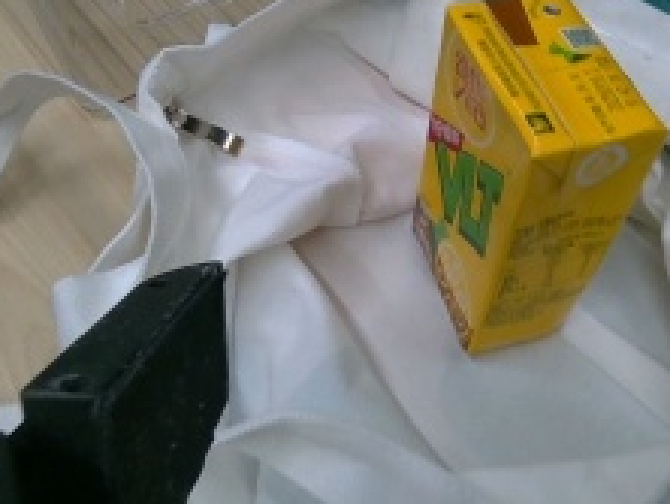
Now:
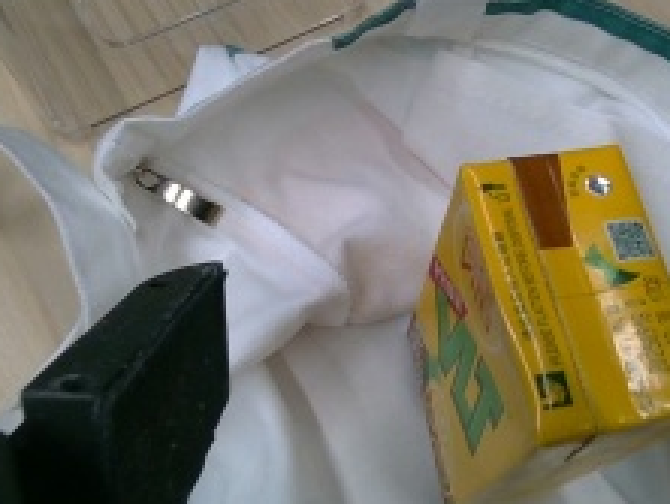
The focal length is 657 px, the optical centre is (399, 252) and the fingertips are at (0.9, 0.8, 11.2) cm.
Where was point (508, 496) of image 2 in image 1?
[519, 341]
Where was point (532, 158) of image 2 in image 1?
[500, 0]
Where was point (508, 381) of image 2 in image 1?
[506, 154]
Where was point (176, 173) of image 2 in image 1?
[202, 115]
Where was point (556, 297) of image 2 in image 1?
[533, 73]
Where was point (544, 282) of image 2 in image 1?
[521, 66]
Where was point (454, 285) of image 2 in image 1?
[450, 124]
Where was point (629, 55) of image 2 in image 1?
out of view
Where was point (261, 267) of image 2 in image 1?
[280, 174]
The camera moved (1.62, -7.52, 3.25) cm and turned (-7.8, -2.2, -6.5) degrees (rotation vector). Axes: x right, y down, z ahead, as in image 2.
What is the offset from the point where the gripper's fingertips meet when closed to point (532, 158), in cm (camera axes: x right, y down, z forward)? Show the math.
Same point in image 1: (500, 0)
Lens distortion: small
Corrected for the turn = (500, 0) rotated by (7.8, 2.2, 6.5) degrees = (569, -95)
Shift in y = -95 - 158 = -253 px
Pixels from centre = -95 - 252 = -347 px
Depth = (focal length × move down - pixels from centre × move ahead) / shift = (657 × (-7.52) - (-347) × 3.25) / (-253) = (-4940.64 - (-1127.75)) / (-253) = -3812.89 / (-253) = 15.1 cm
Right of the camera = (x - centre x) × depth / focal length = (532 - 399) × 15.1 / 657 = 3.1 cm
Down from the camera = (y - centre y) × depth / focal length = (158 - 252) × 15.1 / 657 = -2.2 cm
Offset = (right, down, depth) - fingertips = (3.1, -2.2, 15.1) - (0.9, 0.8, 11.2) = (2.2, -3.0, 3.9) cm
Is that point where the fingertips would close? no
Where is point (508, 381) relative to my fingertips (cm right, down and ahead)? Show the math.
Same point in image 1: (506, 154)
Lens distortion: small
Corrected for the turn = (506, 154) rotated by (7.8, 2.2, 6.5) degrees = (552, 74)
Shift in y = 74 - 381 = -307 px
Pixels from centre = 74 - 252 = -178 px
Depth = (focal length × move down - pixels from centre × move ahead) / shift = (657 × (-7.52) - (-178) × 3.25) / (-307) = (-4940.64 - (-578.5)) / (-307) = -4362.14 / (-307) = 14.2 cm
Right of the camera = (x - centre x) × depth / focal length = (508 - 399) × 14.2 / 657 = 2.4 cm
Down from the camera = (y - centre y) × depth / focal length = (381 - 252) × 14.2 / 657 = 2.8 cm
Offset = (right, down, depth) - fingertips = (2.4, 2.8, 14.2) - (0.9, 0.8, 11.2) = (1.5, 2.0, 3.0) cm
Is that point where the fingertips would close? no
